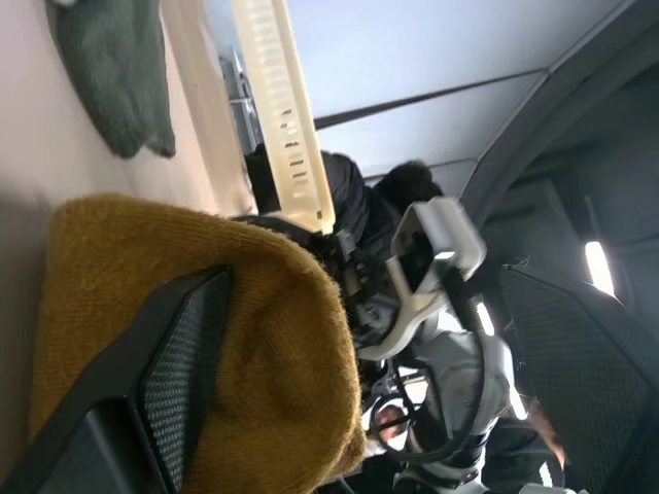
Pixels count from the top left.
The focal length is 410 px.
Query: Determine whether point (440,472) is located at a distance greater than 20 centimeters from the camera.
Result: yep
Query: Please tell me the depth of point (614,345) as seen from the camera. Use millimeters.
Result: about 63 millimeters
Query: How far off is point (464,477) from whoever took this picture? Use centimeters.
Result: about 33.4 centimeters
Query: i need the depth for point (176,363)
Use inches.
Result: about 2.7 inches
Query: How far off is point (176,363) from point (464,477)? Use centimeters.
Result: about 34.1 centimeters
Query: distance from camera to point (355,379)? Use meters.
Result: about 0.098 meters
